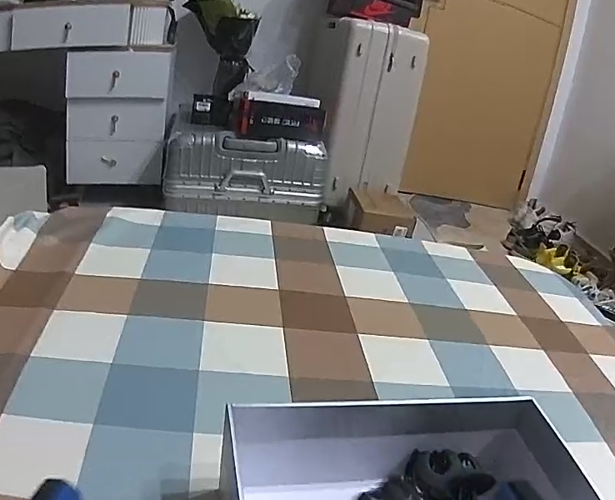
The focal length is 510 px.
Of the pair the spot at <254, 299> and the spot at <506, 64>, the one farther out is the spot at <506, 64>.
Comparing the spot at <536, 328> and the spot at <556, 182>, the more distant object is the spot at <556, 182>.
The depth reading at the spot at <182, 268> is 47.7 cm.
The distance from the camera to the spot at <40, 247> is 47.2 cm.
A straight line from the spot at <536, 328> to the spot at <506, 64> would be 207.5 cm long.
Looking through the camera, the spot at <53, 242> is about 48.5 cm away.
